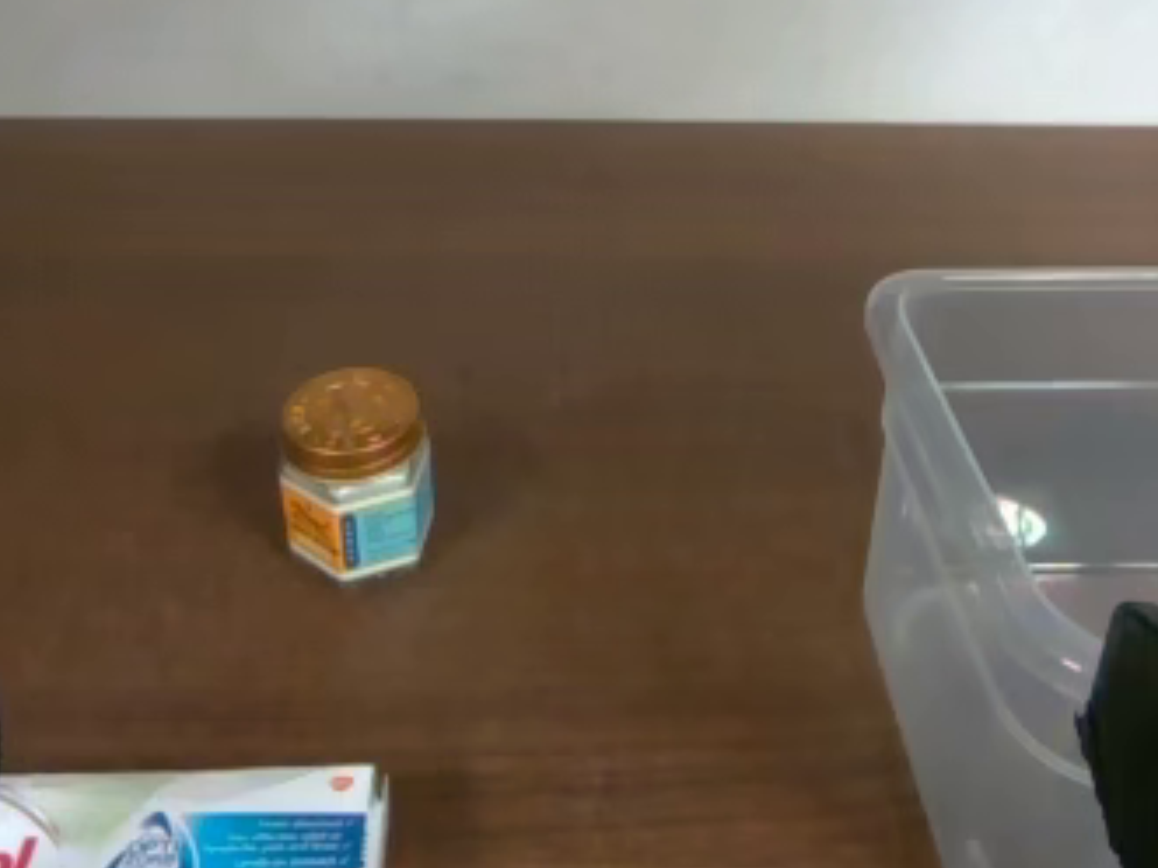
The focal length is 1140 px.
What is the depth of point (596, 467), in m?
0.384
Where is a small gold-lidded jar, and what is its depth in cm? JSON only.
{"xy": [358, 446], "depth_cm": 31.8}
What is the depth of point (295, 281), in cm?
48.4
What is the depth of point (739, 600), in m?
0.333
